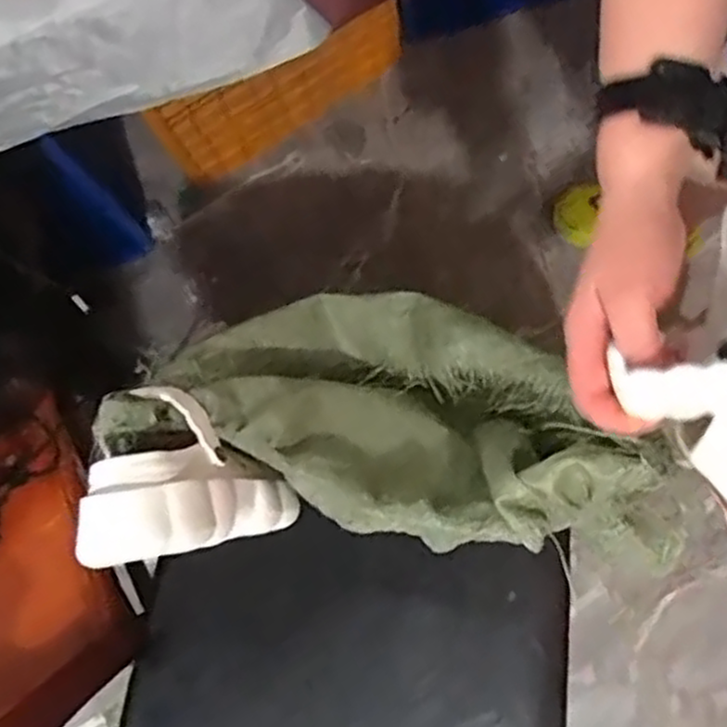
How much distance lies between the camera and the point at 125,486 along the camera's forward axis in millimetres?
578

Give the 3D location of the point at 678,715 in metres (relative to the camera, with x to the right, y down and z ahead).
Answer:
(0.532, 0.591, 1.232)

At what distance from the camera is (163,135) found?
132.7 cm

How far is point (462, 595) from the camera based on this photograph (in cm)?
84.8

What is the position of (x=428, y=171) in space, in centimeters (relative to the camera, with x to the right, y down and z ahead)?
(13.2, -38.4, 144.2)

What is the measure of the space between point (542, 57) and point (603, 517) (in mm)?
1140

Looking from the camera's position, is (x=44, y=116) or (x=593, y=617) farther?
(x=593, y=617)

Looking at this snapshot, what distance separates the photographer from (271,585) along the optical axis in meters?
0.891

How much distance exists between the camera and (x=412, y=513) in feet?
2.123

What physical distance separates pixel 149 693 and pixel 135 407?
42.2 centimetres

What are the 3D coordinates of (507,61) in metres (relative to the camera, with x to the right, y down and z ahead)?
(0.298, -0.624, 1.460)

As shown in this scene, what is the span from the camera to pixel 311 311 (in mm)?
800

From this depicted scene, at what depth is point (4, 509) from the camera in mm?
916

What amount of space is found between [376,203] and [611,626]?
0.864 m

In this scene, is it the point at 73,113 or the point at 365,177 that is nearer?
the point at 73,113

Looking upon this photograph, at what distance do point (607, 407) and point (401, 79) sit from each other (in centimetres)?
126.2

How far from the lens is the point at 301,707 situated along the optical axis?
848mm

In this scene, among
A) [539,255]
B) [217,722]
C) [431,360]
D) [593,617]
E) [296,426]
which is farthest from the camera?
[539,255]

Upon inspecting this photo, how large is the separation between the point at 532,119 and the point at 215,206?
26.41 inches

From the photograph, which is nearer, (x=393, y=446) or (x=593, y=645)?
(x=393, y=446)

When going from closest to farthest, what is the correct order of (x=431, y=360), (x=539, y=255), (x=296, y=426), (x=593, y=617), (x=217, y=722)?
(x=296, y=426) → (x=431, y=360) → (x=217, y=722) → (x=593, y=617) → (x=539, y=255)

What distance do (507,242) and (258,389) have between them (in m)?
0.846

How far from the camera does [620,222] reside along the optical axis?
378mm
